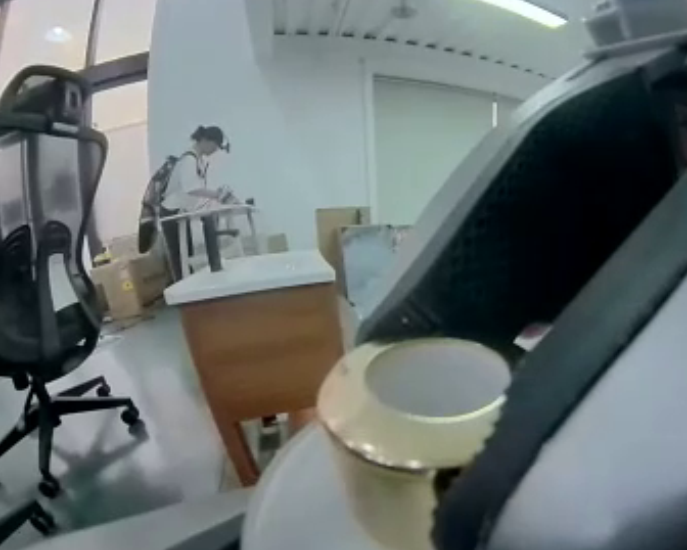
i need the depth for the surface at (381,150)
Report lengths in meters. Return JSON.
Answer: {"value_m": 3.77}
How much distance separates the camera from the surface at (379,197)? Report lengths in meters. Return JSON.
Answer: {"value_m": 3.87}
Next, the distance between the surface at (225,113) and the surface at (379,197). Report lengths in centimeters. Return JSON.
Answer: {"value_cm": 198}
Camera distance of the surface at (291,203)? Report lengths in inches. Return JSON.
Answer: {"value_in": 144}
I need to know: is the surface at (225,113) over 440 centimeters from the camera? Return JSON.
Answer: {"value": false}
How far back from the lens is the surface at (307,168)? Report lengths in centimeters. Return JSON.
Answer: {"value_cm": 363}
